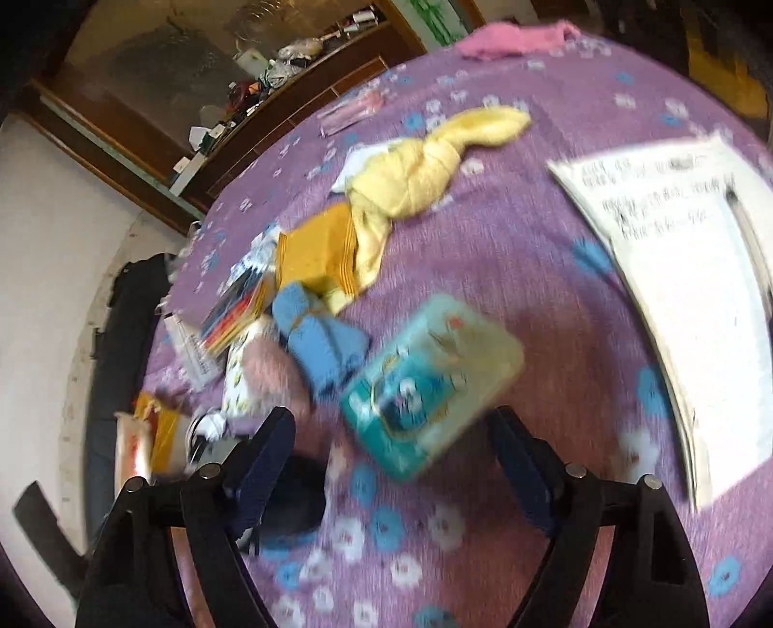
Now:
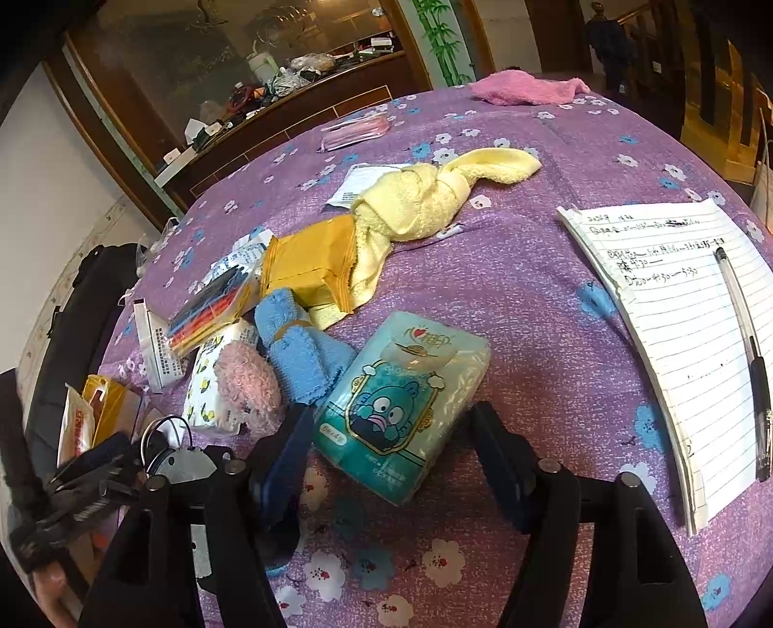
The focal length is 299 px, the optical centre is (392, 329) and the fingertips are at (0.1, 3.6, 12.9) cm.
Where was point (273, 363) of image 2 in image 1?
[292, 352]
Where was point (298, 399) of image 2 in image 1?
[315, 381]
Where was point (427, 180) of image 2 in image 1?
[410, 157]
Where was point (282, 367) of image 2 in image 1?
[300, 354]
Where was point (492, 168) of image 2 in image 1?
[479, 132]
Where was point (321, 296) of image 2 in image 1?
[330, 283]
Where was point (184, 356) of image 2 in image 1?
[218, 355]
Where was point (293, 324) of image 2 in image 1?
[306, 314]
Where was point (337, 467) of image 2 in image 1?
[358, 441]
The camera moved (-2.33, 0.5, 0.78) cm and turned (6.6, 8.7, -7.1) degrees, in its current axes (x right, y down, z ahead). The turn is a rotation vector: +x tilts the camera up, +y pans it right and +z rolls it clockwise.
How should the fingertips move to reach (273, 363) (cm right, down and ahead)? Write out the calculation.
Match in image 1: (292, 352)
Lens distortion: small
Corrected for the turn = (292, 352) rotated by (-6.6, -8.7, 7.1) degrees = (232, 373)
Shift in x = 232 - 273 = -41 px
Pixels from centre = 232 - 392 = -160 px
Depth = (focal length * move right - pixels from centre * move ahead) / shift = (299 * (-2.33) - (-160) * 0.78) / (-41) = (-696.67 - (-124.8)) / (-41) = -571.87 / (-41) = 13.9 cm
Right of the camera ~ -5.9 cm
Down from the camera ~ 1.7 cm
Offset = (right, down, depth) - fingertips = (-5.9, 1.7, 13.9) - (0.1, 3.6, 12.9) = (-6.0, -1.9, 1.0) cm
Would the fingertips close on that exact spot? no
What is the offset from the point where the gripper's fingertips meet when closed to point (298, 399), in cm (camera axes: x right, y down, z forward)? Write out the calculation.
Match in image 1: (315, 381)
Lens distortion: small
Corrected for the turn = (315, 381) rotated by (-6.6, -8.7, 7.1) degrees = (253, 407)
Shift in x = 253 - 298 = -45 px
Pixels from centre = 253 - 392 = -139 px
Depth = (focal length * move right - pixels from centre * move ahead) / shift = (299 * (-2.33) - (-139) * 0.78) / (-45) = (-696.67 - (-108.42)) / (-45) = -588.25 / (-45) = 13.1 cm
Right of the camera ~ -4.3 cm
Down from the camera ~ 3.3 cm
Offset = (right, down, depth) - fingertips = (-4.3, 3.3, 13.1) - (0.1, 3.6, 12.9) = (-4.4, -0.3, 0.2) cm
Would the fingertips close on that exact spot? maybe
